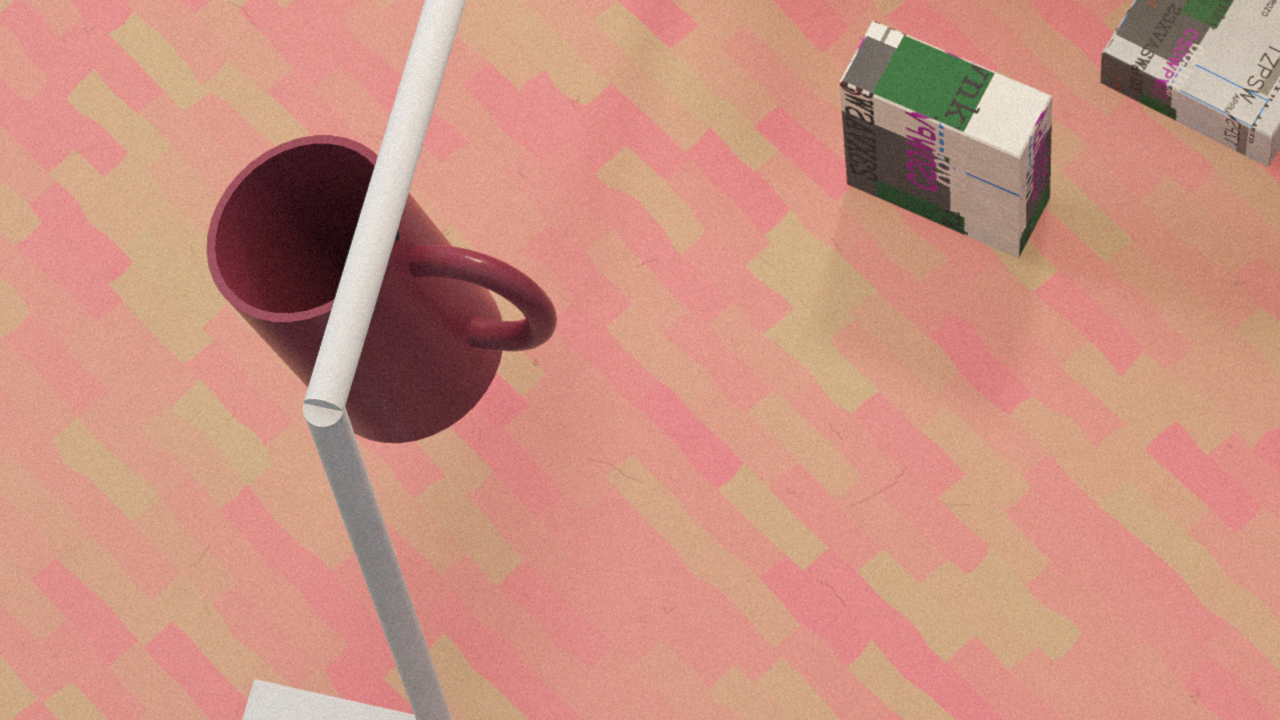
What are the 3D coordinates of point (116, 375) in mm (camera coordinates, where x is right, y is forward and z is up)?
(-202, 1806, -6)

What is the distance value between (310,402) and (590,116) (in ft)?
1.481

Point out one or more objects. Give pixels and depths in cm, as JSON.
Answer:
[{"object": "box", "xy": [946, 138], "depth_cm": 172.9}]

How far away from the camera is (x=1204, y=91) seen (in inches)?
70.42

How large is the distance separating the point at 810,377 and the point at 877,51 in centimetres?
13.3

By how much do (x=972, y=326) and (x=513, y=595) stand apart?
0.204 metres

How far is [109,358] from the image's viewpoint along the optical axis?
5.933 ft

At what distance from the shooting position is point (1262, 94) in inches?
70.33

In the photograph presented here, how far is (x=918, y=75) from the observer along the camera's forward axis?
1.729 meters

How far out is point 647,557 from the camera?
5.777ft

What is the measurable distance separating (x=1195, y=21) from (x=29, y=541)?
0.490m

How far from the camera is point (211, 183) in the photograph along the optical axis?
183.4cm

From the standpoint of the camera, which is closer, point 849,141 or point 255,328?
point 255,328

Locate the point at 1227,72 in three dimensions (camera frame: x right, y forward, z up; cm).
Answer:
(22.5, 179.1, 11.0)

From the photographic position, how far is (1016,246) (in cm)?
178.7

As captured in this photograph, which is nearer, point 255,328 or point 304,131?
point 255,328

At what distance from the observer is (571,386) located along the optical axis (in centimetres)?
179.0
